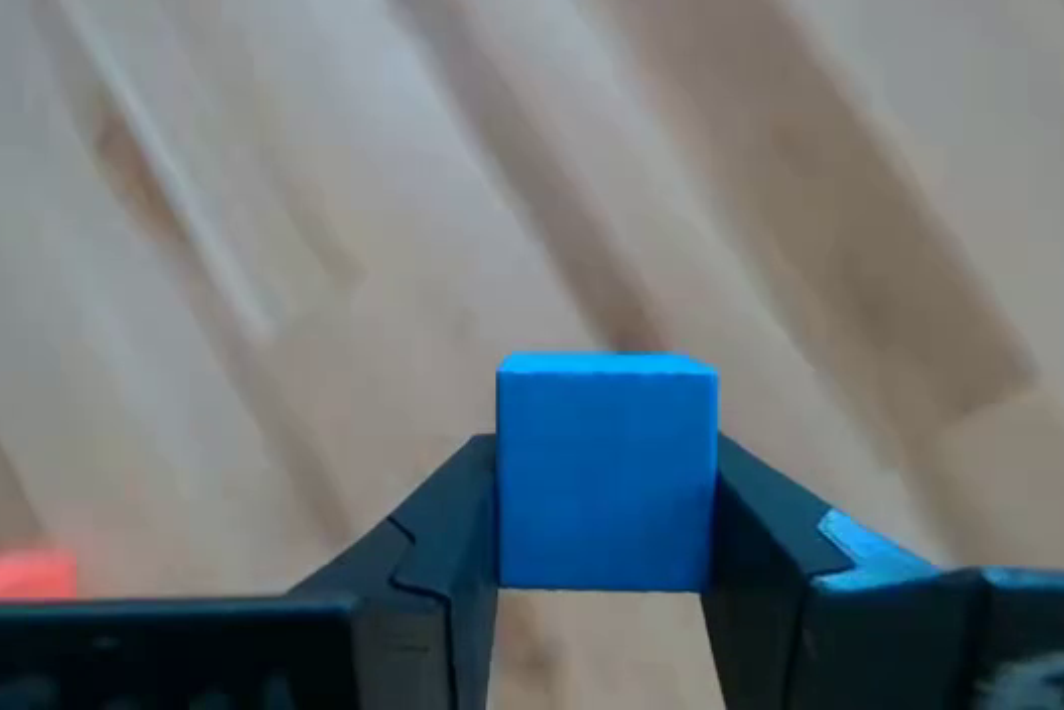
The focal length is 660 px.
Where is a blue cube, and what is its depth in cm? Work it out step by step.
Position in the image: (607, 416)
Endpoints: (498, 471), (714, 471)
Span in the image = 714 - 498 = 216 px
True span: about 2.8 cm
Distance = focal length * true span / span in the image = 660 * 2.8 / 216 = 8.6 cm
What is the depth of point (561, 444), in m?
0.084
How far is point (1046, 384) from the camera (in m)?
0.160
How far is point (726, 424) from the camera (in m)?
0.172
